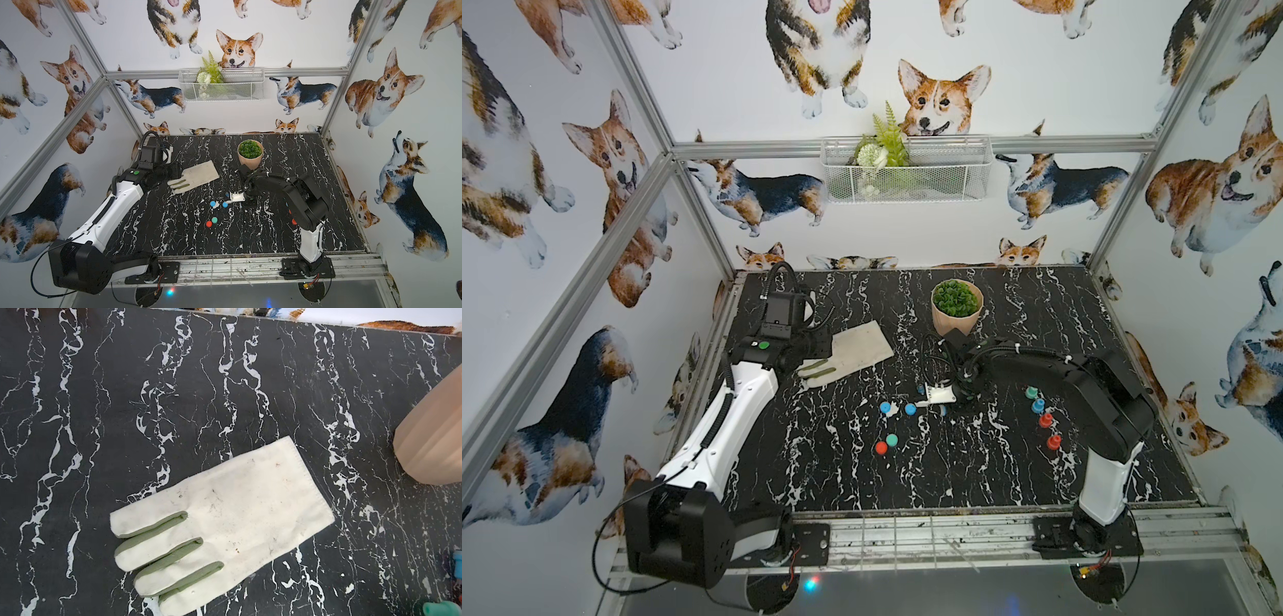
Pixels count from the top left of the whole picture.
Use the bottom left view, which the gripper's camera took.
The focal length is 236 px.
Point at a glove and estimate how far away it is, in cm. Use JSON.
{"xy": [232, 517], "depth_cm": 29.0}
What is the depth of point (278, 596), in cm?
28.3
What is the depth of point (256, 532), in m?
0.291
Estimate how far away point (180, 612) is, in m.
0.256
